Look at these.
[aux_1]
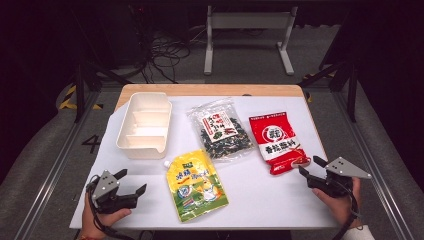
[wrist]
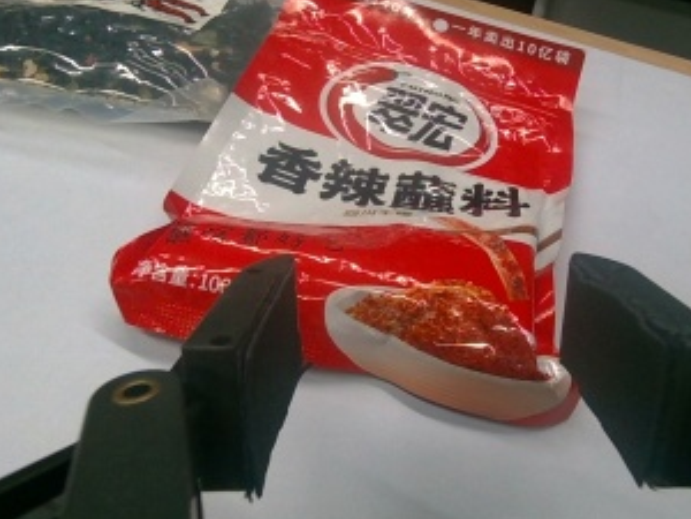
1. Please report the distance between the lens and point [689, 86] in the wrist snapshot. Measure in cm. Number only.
32.1
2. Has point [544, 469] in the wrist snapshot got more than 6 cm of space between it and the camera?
yes
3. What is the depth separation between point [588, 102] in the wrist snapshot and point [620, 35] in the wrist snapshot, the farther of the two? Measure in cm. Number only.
118.7
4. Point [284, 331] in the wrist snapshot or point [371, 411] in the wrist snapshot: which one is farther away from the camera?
point [371, 411] in the wrist snapshot
